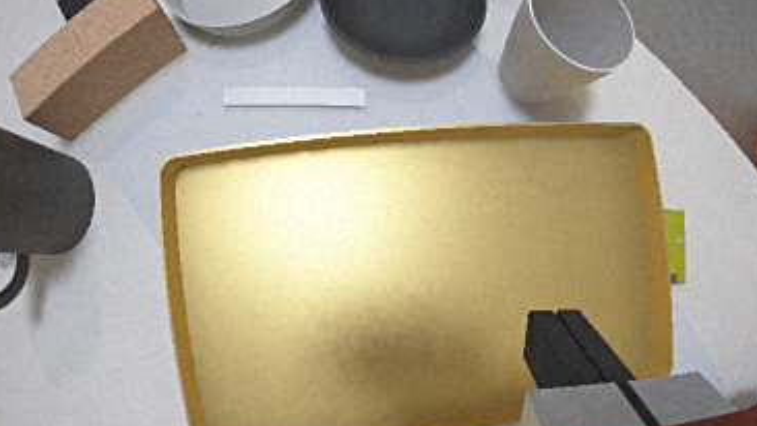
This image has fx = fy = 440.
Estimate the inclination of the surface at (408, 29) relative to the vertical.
90°

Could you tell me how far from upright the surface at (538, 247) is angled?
90°

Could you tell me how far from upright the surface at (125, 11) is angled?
90°

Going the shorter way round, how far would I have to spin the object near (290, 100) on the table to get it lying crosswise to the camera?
1°

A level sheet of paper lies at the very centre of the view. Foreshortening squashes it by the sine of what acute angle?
82°

